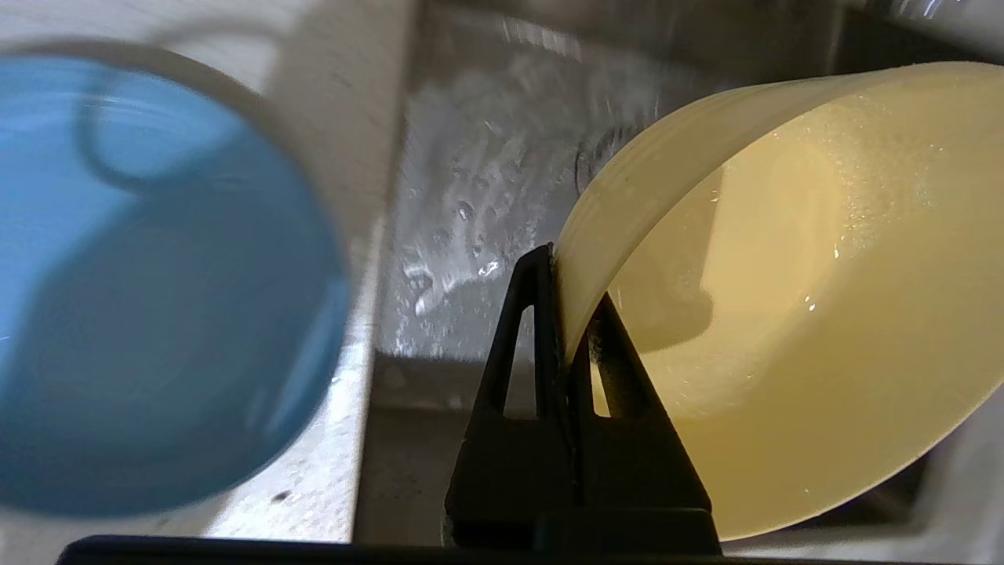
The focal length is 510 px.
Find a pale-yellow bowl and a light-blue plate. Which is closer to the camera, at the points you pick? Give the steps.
Pale-yellow bowl: at (793, 298), depth: about 16.7 cm
Light-blue plate: at (148, 283), depth: about 23.9 cm
Comparison: 16.7 < 23.9
Closer to the camera: pale-yellow bowl
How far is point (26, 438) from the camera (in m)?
0.23
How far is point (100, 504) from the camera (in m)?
0.24
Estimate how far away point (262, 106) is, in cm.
24.0
